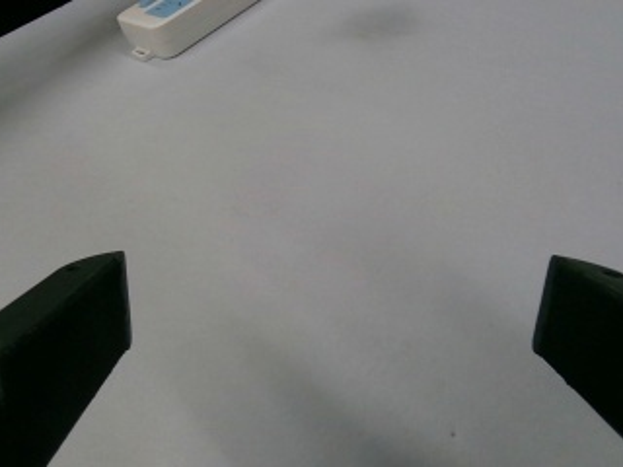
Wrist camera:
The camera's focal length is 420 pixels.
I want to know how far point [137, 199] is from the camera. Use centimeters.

24 cm

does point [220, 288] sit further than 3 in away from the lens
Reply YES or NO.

YES

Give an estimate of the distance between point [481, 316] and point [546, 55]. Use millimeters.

172 mm

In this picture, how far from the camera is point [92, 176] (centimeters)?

27 cm

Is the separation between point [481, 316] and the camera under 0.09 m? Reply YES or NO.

NO

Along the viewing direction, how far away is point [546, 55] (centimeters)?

25 cm

